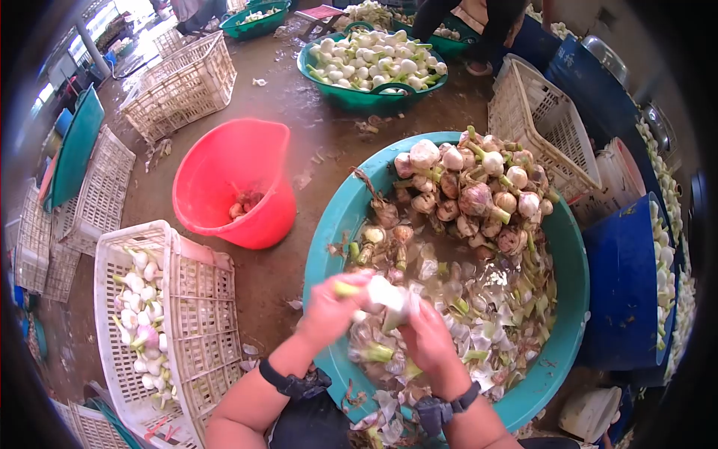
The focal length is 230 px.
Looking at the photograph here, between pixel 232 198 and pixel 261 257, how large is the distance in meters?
0.203

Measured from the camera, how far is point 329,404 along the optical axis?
0.961 ft

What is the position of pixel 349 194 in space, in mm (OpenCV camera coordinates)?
(-12, -62, 433)

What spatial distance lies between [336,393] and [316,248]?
0.262 metres

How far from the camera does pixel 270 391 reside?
0.773 ft

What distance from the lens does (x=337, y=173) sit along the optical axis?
0.702m

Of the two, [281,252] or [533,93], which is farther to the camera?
[533,93]

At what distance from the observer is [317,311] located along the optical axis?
0.280 m

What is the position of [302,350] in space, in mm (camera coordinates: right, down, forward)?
(-70, 161, 264)

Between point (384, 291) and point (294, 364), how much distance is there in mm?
165

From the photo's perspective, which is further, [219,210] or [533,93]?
[533,93]

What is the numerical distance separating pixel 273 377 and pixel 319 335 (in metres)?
0.091

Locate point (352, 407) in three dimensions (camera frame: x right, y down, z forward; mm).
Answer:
(-4, 309, 304)

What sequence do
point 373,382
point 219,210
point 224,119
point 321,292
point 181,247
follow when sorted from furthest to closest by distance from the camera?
point 224,119
point 219,210
point 373,382
point 181,247
point 321,292

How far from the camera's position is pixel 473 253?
0.508 m

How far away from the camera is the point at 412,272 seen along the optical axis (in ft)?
1.656

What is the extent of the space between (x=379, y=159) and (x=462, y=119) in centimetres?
62.7

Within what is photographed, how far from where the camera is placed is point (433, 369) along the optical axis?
26.2cm

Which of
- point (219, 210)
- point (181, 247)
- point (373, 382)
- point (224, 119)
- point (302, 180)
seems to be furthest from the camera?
point (224, 119)

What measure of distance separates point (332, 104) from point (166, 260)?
0.711 m

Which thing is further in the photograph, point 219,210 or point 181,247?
point 219,210

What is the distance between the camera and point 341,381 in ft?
1.065

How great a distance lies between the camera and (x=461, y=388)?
23.5 centimetres
